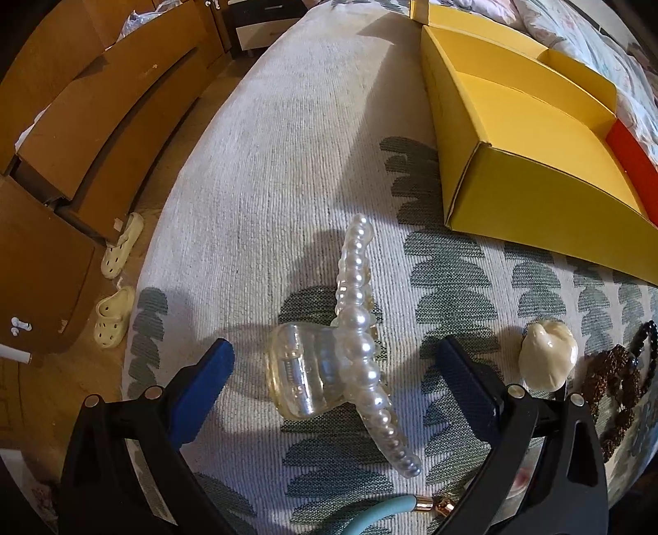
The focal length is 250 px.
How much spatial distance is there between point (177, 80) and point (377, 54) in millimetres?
853

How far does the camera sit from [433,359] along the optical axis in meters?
0.101

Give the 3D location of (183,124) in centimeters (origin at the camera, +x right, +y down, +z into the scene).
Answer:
(-64.0, -62.7, 83.9)

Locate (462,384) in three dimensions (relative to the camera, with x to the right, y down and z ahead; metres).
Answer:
(0.049, 0.044, 0.079)

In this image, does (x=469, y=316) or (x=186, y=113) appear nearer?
(x=469, y=316)

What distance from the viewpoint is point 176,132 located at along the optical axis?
81.8 cm

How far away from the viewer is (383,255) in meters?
0.117

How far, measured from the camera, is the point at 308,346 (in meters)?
0.083

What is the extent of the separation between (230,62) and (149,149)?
0.936 meters

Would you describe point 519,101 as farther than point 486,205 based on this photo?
Yes

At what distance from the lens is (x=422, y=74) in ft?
0.583

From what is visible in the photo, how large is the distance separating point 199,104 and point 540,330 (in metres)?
1.331

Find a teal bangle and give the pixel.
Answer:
(382, 514)

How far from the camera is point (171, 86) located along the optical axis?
58.5 centimetres

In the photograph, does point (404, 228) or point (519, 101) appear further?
point (519, 101)

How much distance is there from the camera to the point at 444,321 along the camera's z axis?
106mm

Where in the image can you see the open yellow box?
(530, 123)

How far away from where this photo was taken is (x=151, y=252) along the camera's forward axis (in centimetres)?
15.7

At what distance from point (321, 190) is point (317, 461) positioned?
0.132m
